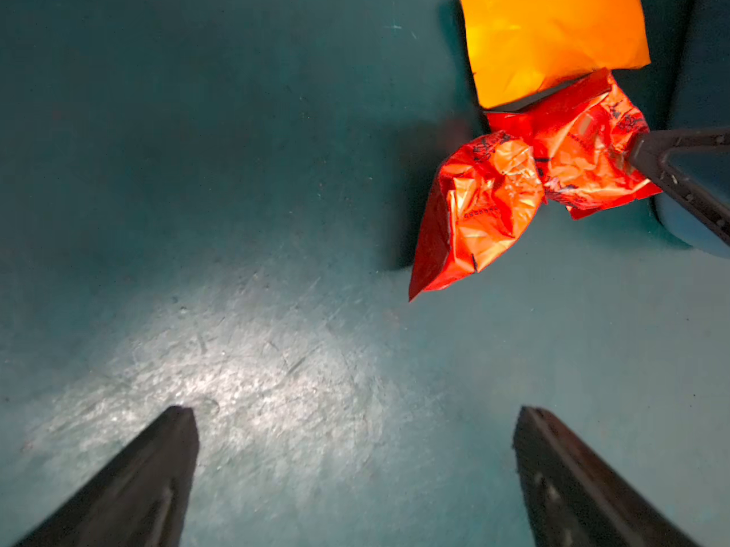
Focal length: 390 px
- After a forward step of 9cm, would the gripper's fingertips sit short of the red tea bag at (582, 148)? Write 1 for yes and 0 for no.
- 1
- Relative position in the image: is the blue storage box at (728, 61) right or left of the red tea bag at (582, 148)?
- right
